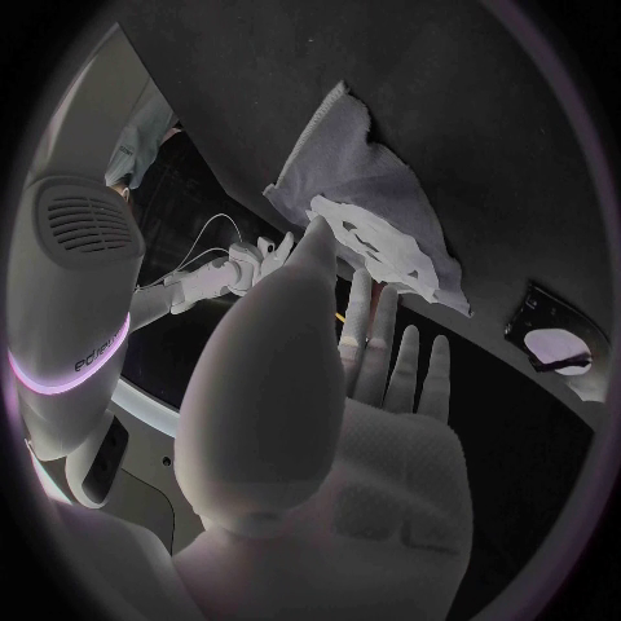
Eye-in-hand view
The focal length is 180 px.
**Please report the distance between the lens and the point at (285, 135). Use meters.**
0.128

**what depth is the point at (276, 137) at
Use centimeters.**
13.7

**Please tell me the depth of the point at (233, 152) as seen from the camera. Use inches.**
8.2

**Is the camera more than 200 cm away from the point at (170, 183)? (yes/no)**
No.

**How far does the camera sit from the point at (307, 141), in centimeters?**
12.2

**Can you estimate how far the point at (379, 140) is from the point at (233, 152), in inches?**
9.2

